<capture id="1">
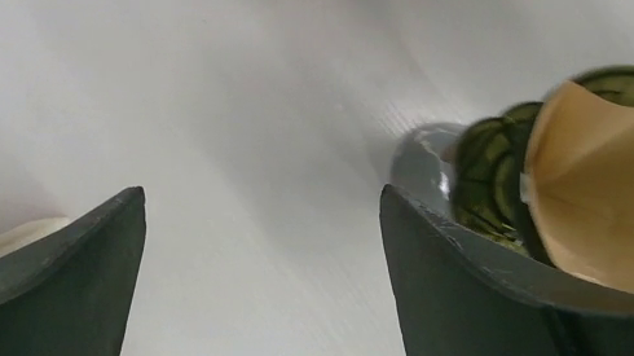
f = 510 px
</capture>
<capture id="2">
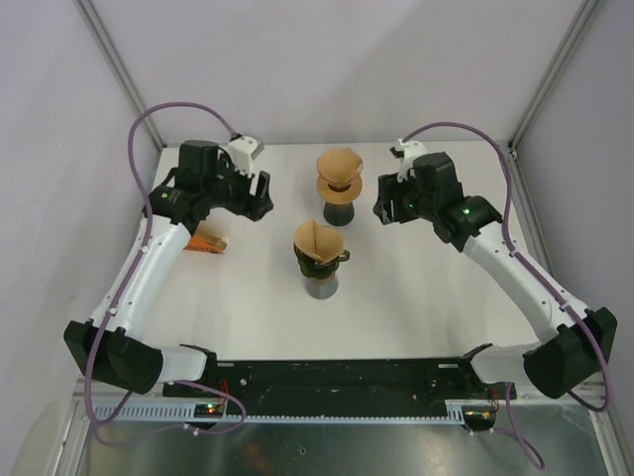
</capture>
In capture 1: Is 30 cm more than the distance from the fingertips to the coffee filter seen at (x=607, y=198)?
yes
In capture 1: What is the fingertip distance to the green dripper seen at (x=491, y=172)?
16.0 cm
